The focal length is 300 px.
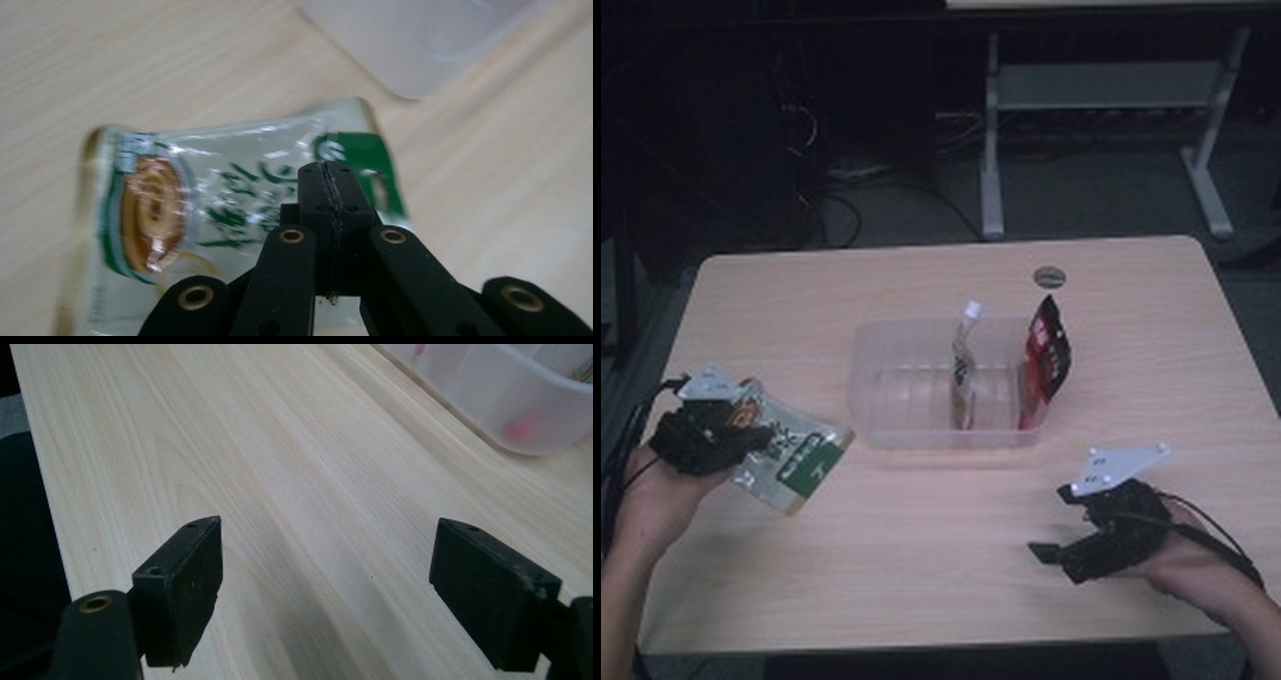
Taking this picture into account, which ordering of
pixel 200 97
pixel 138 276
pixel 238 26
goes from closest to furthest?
pixel 138 276, pixel 200 97, pixel 238 26

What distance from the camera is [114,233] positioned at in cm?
15.6

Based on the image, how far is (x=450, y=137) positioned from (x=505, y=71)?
0.075 metres

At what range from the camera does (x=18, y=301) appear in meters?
0.153

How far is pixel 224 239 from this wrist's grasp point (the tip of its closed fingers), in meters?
0.071

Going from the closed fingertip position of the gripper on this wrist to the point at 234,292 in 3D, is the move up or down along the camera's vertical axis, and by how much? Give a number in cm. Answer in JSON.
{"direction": "down", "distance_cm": 1.8}

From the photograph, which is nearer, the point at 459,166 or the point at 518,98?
the point at 459,166

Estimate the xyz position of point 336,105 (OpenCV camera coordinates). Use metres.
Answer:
(0.025, -0.040, 0.193)

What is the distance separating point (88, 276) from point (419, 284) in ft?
0.532

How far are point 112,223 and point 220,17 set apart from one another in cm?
16.7

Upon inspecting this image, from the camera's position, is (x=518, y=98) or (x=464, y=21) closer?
(x=518, y=98)

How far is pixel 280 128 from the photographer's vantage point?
0.599 feet

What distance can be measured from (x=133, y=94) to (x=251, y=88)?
3.13 inches

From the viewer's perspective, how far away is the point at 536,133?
0.645ft

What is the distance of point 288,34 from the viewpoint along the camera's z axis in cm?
22.7

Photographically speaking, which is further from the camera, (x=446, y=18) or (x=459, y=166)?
(x=446, y=18)

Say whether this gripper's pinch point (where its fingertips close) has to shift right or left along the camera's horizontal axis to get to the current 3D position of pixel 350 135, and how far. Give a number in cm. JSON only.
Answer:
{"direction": "right", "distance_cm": 2.3}

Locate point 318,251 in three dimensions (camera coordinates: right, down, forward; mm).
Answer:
(6, 22, 80)

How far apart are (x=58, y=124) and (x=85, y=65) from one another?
5.0 cm

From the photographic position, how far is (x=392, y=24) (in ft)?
0.757

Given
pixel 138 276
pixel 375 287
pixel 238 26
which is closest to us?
pixel 375 287

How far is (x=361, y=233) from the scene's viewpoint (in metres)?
0.080

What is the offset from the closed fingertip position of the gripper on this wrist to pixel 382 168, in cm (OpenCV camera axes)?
(4.1, -0.7, 6.6)

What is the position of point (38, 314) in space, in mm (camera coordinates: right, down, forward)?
(-129, 73, 150)

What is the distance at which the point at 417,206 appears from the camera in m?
0.176

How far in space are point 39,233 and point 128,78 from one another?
0.363ft

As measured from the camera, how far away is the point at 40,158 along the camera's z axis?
0.606 feet
